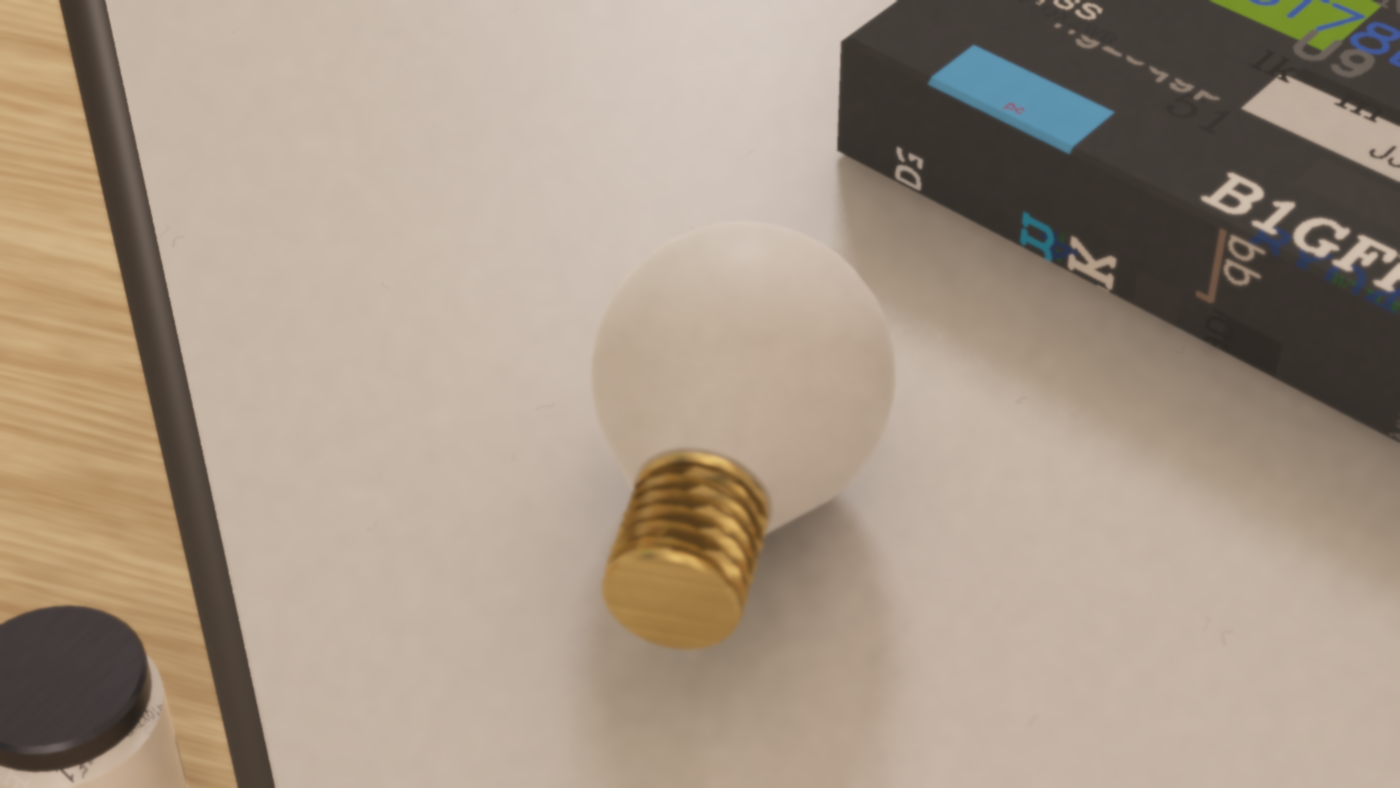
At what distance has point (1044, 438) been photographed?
0.332 metres

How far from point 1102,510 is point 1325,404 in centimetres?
3.7

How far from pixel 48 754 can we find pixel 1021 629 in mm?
689

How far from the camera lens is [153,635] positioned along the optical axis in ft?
3.696

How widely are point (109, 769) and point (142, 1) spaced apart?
1.941 feet

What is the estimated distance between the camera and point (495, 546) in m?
0.319

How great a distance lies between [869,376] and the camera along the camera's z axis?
30.2 centimetres

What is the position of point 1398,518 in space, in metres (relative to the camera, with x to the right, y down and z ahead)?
(0.089, 0.016, 0.321)

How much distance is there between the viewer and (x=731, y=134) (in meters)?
0.379

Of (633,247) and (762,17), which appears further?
(762,17)

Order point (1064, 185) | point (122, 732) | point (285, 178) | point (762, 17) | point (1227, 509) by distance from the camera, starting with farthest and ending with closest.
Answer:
point (122, 732)
point (762, 17)
point (285, 178)
point (1064, 185)
point (1227, 509)

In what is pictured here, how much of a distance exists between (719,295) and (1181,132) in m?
0.082

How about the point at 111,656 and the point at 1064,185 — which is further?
the point at 111,656

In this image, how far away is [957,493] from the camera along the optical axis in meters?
0.325

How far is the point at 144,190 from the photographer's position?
0.485m

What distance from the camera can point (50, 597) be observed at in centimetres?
114.4

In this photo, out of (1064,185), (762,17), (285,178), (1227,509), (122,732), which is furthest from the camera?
(122,732)

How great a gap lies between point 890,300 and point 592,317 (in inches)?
1.65

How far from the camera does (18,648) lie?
3.155ft

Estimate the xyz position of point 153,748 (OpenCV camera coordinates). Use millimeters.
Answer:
(-210, 136, 962)

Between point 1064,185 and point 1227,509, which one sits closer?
point 1227,509

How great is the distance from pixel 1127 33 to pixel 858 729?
119 millimetres

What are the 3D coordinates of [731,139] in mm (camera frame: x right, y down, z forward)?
(5, -38, 378)
